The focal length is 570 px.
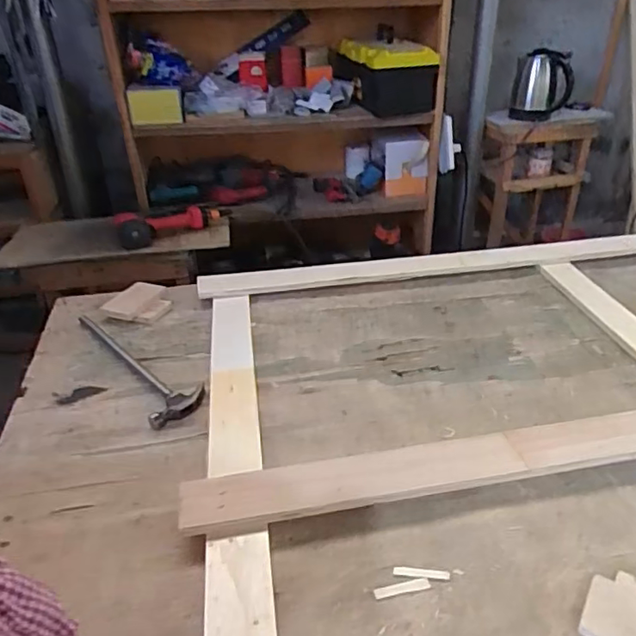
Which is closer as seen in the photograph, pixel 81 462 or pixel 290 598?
pixel 290 598

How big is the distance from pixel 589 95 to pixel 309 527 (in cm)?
236.6

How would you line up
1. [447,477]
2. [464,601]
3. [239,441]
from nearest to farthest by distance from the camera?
[464,601] → [447,477] → [239,441]

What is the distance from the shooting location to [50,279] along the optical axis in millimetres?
1500

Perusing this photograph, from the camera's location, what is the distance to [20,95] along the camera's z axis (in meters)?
1.769

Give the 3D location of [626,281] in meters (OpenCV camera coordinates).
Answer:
(0.659, -0.077, 1.202)

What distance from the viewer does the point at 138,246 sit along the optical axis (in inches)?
60.47

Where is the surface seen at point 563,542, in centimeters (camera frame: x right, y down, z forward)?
(28.2, 25.8, 65.1)

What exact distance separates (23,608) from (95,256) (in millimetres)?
1320

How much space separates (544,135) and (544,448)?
1.593m

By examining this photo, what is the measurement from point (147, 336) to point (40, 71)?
3.812ft

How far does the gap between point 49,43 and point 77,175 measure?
0.437 m

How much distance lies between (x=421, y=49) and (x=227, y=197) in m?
0.769

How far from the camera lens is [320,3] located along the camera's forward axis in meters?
1.595

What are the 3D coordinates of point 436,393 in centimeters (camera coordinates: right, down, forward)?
(18.6, 11.8, 88.5)

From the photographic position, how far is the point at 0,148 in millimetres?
1729

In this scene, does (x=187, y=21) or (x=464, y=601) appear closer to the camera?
(x=464, y=601)

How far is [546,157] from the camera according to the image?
6.802 feet

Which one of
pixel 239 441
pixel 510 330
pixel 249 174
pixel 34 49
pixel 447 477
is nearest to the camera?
pixel 447 477

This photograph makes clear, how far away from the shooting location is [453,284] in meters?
1.194

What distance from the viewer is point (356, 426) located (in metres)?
0.825

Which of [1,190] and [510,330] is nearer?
[510,330]

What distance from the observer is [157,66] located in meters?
1.706
